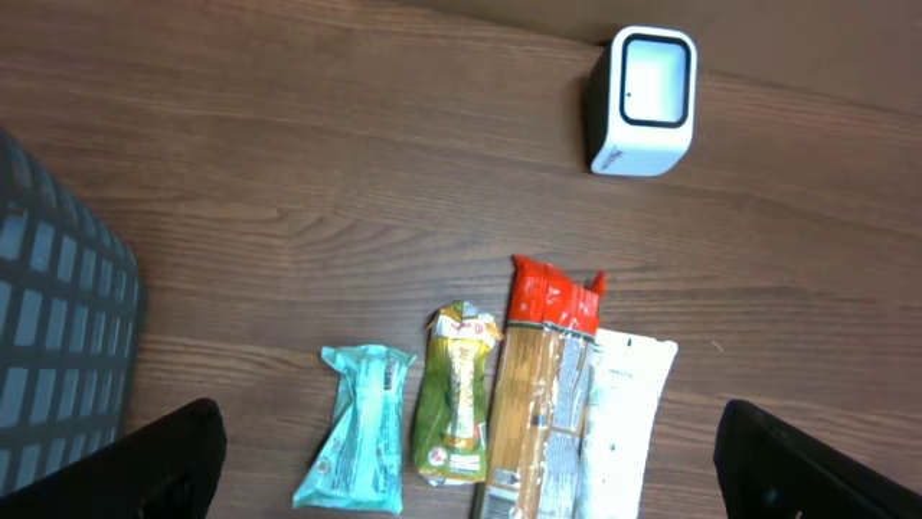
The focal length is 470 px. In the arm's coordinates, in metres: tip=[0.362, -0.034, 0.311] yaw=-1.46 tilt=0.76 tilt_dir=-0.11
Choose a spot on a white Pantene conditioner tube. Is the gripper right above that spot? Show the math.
White Pantene conditioner tube: pixel (631, 358)
Where the gripper would land: (387, 403)
Offset right in the image ≈ 0.215 m
Offset up in the image ≈ 0.040 m
Image right, in the arm's axes = (cos(yaw), sin(yaw)) = (cos(-1.46), sin(-1.46)) = (0.111, -0.994)
Image up, in the arm's axes = (-sin(yaw), cos(yaw)) = (0.994, 0.111)
Move = offset right * image right + offset up * image up = 0.215 * (0.111, -0.994) + 0.040 * (0.994, 0.111) = (0.064, -0.209) m
Target = tip + move = (0.362, -0.034) + (0.064, -0.209) = (0.426, -0.243) m
Distance to move = sqrt(0.064^2 + (-0.209)^2) = 0.219 m
Lined up (within 0.02 m)? 0.219 >= 0.02, so no
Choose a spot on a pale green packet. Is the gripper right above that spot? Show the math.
Pale green packet: pixel (353, 475)
Where the gripper would land: (387, 403)
Offset right in the image ≈ -0.023 m
Offset up in the image ≈ -0.052 m
Image right, in the arm's axes = (cos(yaw), sin(yaw)) = (cos(-1.46), sin(-1.46)) = (0.111, -0.994)
Image up, in the arm's axes = (-sin(yaw), cos(yaw)) = (0.994, 0.111)
Move = offset right * image right + offset up * image up = -0.023 * (0.111, -0.994) + (-0.052) * (0.994, 0.111) = (-0.054, 0.017) m
Target = tip + move = (0.362, -0.034) + (-0.054, 0.017) = (0.308, -0.017) m
Distance to move = sqrt((-0.054)^2 + 0.017^2) = 0.057 m
Lined up (within 0.02 m)? 0.057 >= 0.02, so no
